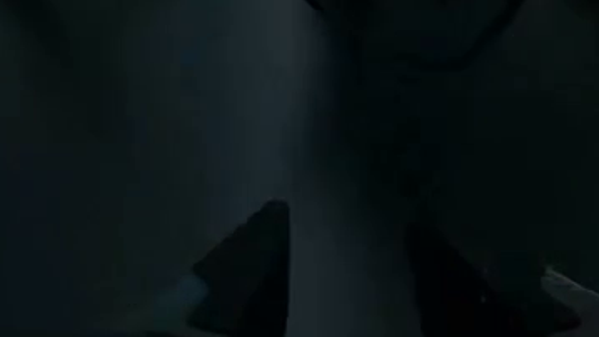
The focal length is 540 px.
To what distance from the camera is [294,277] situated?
341 mm

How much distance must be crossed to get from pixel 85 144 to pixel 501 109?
0.309m

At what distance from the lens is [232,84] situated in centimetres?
42.4

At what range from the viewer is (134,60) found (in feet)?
1.463

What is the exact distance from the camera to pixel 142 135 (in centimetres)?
40.6

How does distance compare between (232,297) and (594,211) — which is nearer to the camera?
(232,297)

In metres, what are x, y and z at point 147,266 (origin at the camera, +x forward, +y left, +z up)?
(0.353, 0.098, -0.062)

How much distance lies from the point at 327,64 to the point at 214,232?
0.161 meters

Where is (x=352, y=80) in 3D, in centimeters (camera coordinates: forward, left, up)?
(41.5, -4.1, 6.8)

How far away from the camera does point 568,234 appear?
0.340 m

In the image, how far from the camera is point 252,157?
1.273 feet

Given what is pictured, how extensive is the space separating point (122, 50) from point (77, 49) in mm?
42

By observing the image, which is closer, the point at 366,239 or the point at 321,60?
the point at 366,239

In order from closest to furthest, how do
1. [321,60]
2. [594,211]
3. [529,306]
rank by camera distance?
[529,306] < [594,211] < [321,60]

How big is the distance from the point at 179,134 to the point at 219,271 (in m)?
0.341

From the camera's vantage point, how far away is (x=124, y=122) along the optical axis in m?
0.414

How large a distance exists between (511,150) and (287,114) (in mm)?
159

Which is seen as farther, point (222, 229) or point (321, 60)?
point (321, 60)

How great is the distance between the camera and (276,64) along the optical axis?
16.94 inches

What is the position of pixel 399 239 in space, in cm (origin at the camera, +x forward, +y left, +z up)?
(34.7, -6.3, -4.4)

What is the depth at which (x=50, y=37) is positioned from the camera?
46.9 cm

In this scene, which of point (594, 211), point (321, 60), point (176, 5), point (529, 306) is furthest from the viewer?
point (176, 5)

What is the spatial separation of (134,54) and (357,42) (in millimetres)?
187
